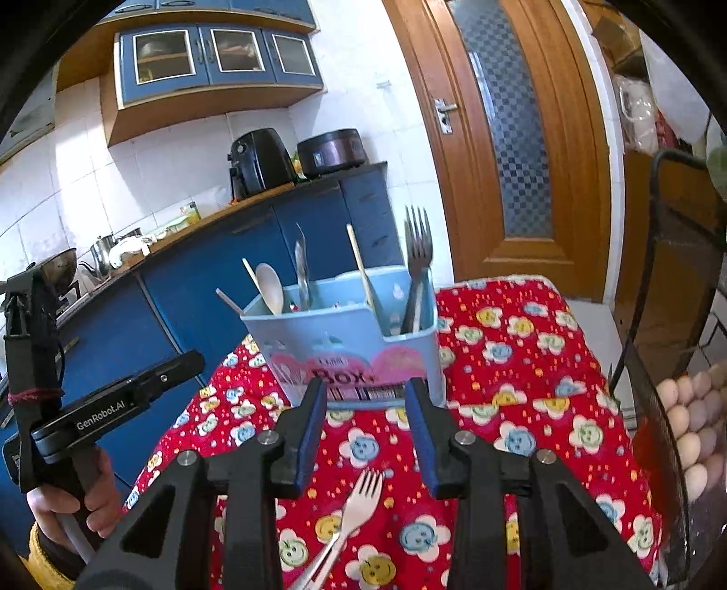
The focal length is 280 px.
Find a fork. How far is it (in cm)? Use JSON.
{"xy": [417, 232], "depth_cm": 23.9}
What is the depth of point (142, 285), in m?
0.496
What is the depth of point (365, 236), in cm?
123.8
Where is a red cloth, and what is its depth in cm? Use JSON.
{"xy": [516, 351], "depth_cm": 30.7}
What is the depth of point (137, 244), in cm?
46.0
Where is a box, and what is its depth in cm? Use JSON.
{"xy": [336, 343], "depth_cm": 24.3}
